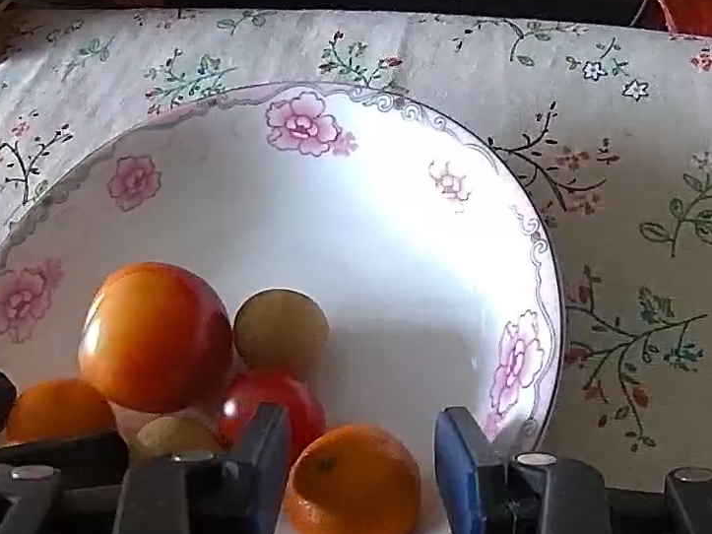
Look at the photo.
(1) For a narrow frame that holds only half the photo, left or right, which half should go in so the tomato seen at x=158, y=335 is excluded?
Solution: right
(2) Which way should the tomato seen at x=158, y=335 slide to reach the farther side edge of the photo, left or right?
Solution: right
